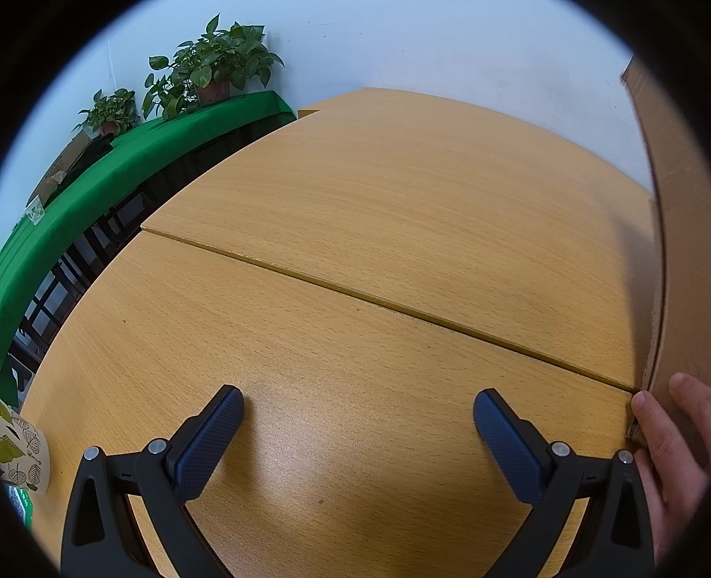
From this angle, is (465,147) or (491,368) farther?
(465,147)

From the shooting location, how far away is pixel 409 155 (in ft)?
0.833

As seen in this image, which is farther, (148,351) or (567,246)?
(567,246)

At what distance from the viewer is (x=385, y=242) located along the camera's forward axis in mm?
166

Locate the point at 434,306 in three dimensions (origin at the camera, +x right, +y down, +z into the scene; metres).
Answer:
(0.040, -0.001, 0.138)

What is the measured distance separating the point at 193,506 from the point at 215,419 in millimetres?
50

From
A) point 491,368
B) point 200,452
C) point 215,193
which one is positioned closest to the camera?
point 200,452

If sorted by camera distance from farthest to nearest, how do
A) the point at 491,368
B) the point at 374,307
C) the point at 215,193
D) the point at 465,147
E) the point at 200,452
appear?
the point at 465,147
the point at 215,193
the point at 374,307
the point at 491,368
the point at 200,452

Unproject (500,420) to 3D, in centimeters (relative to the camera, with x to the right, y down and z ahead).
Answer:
(4.9, 3.9, 7.9)

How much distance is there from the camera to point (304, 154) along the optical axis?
25.2 cm

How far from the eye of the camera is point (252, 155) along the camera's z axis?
0.264 m

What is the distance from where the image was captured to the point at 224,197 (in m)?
0.206

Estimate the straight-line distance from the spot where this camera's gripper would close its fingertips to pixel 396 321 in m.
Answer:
0.035

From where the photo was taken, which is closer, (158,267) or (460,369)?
(460,369)

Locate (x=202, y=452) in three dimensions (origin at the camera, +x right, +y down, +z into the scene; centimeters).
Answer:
(-4.9, 4.6, 6.8)

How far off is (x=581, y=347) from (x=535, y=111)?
770 millimetres

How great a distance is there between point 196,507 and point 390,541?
0.081 metres

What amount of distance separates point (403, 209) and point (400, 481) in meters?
0.172

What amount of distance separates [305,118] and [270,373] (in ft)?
1.359

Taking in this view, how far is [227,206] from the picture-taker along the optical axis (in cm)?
19.7

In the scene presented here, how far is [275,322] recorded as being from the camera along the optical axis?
0.440 ft

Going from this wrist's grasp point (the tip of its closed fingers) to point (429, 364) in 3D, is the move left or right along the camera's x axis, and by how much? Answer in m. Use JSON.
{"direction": "right", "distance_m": 0.033}

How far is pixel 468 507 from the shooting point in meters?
0.081

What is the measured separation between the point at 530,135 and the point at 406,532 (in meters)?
0.666

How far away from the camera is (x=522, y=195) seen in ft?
0.715

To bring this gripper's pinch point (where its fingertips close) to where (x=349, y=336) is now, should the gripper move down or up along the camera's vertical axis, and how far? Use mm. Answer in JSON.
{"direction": "up", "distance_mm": 22}

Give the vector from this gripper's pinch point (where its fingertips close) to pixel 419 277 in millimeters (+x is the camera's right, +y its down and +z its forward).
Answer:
(35, -52, 19)
